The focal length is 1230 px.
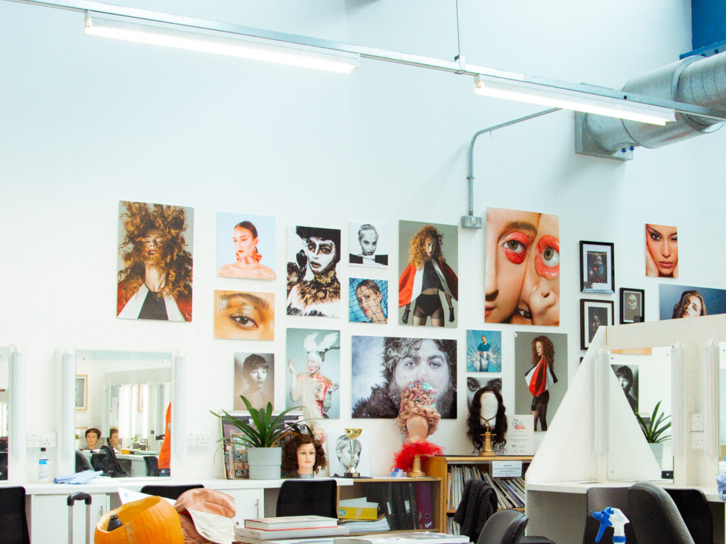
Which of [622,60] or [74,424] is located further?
[622,60]

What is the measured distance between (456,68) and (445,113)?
2432 mm

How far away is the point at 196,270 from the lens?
8.48 meters

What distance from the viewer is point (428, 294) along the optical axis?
924 centimetres

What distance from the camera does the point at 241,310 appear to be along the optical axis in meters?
8.59

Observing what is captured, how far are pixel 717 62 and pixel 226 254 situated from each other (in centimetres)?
372

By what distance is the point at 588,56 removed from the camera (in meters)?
10.1

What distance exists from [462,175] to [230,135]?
1.85 m

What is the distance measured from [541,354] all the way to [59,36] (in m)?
4.17

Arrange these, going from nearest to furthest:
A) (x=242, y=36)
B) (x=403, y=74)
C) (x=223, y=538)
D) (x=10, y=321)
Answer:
1. (x=223, y=538)
2. (x=242, y=36)
3. (x=10, y=321)
4. (x=403, y=74)

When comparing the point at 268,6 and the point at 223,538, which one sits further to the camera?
the point at 268,6

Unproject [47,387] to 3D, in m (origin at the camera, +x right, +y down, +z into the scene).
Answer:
(-1.97, 0.74, 8.00)

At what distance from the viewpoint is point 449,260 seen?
9.36 metres

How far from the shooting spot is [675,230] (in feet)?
33.7

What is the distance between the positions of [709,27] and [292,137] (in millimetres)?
3972

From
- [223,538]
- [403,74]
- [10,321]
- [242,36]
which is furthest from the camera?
[403,74]

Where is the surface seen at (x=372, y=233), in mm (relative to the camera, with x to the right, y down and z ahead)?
(83, -281, 9110)

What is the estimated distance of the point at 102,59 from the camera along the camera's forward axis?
840cm

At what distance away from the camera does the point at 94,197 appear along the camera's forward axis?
27.1 ft

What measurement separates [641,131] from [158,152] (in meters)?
3.68

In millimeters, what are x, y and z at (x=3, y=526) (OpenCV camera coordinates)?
(-2012, 1445, 7123)

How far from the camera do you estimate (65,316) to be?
8095 mm

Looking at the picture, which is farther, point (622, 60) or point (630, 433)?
point (622, 60)
